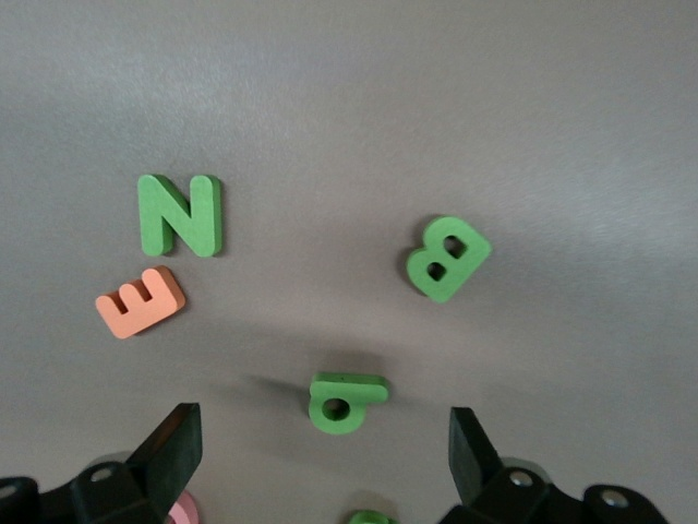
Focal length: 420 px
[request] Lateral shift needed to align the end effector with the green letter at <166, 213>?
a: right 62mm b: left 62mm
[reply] b: left 62mm
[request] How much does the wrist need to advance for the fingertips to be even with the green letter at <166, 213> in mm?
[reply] 6mm
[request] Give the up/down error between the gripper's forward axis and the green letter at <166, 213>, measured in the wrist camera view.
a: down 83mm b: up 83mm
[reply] b: up 83mm
